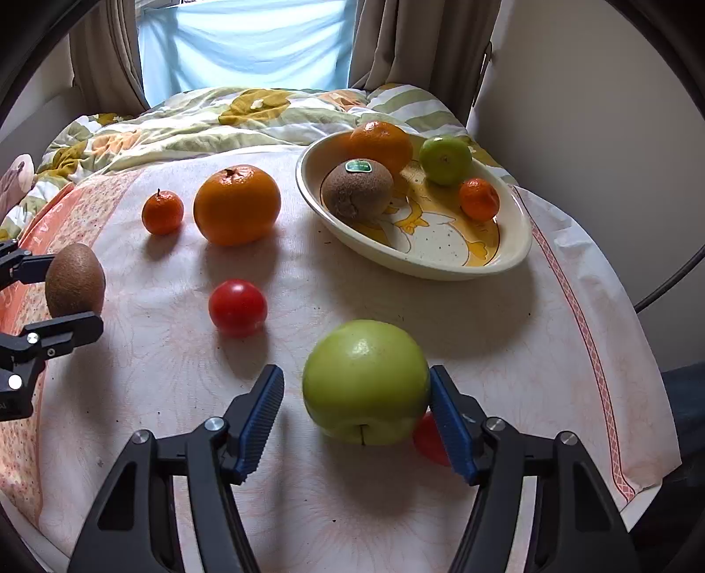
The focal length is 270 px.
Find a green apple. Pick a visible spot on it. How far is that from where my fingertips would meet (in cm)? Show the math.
Where the fingertips would meet: at (355, 375), depth ≈ 12.9 cm
Green apple: at (365, 385), depth ≈ 8.8 cm
Ahead = object depth - fingertip depth = 8.8 - 12.9 = -4.1 cm
Right of the fingertips ≈ 0.3 cm
Down from the fingertips ≈ -0.8 cm
Total distance = √(ahead² + right² + down²) = √((-4.1)² + 0.3² + (-0.8)²) = 4.2 cm
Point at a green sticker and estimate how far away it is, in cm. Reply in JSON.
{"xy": [356, 165], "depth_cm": 16.9}
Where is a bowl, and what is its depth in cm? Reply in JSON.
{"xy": [424, 237], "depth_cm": 19.5}
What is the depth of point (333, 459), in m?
0.114
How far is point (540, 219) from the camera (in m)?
0.252
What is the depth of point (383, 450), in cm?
11.9
